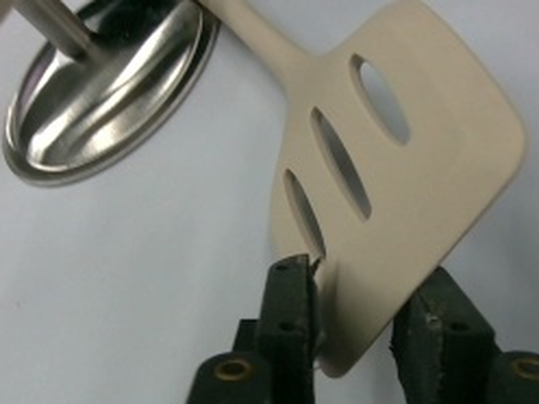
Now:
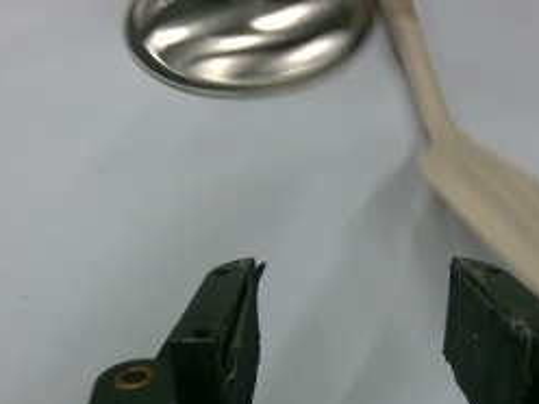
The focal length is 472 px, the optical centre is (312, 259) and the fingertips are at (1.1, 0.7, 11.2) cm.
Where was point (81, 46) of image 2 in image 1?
out of view
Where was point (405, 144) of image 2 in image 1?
[277, 135]
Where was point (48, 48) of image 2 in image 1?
out of view
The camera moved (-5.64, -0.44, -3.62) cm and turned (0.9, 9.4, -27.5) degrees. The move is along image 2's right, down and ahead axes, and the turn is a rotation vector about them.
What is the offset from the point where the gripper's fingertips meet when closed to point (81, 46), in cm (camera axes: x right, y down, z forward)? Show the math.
Match in image 1: out of view, so can't triangulate
Depth by eye ≈ 26.5 cm
Right of the camera ≈ -13.1 cm
Down from the camera ≈ -12.1 cm
From the fingertips = (right, down, depth) - fingertips = (-13.1, -12.1, 26.5) - (1.1, 0.7, 11.2) = (-14.2, -12.8, 15.3) cm
Between the fingers? no
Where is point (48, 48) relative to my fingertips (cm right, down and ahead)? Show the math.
Match in image 1: out of view, so can't triangulate
Depth by eye ≈ 26.4 cm
Right of the camera ≈ -14.9 cm
Down from the camera ≈ -11.9 cm
From the fingertips = (right, down, depth) - fingertips = (-14.9, -11.9, 26.4) - (1.1, 0.7, 11.2) = (-16.0, -12.6, 15.2) cm
Between the fingers? no
